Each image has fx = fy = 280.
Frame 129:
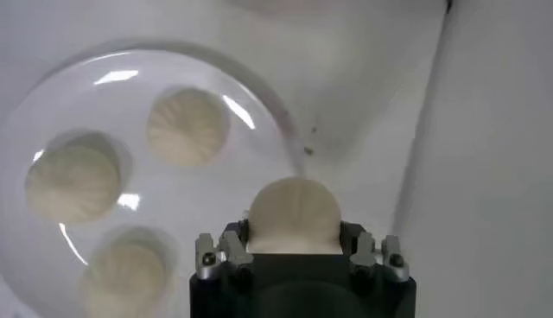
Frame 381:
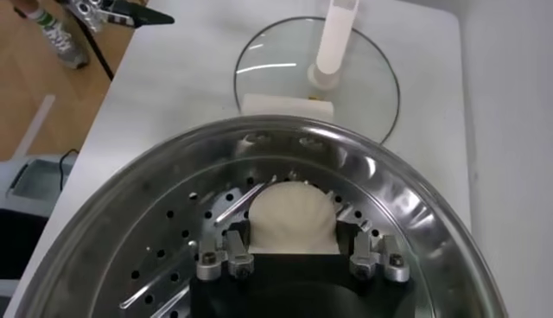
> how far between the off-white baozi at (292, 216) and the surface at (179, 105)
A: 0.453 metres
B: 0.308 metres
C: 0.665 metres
B
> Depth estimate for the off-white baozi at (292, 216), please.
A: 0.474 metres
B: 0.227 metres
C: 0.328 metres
B
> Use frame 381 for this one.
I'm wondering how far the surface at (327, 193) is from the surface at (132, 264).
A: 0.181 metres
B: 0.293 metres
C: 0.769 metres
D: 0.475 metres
A
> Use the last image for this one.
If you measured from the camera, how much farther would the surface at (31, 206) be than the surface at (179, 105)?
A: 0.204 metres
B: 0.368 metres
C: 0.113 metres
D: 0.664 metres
B
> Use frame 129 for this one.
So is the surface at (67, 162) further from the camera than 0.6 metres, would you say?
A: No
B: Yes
A
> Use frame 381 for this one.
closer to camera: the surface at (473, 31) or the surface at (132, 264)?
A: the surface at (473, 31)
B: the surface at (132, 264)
B
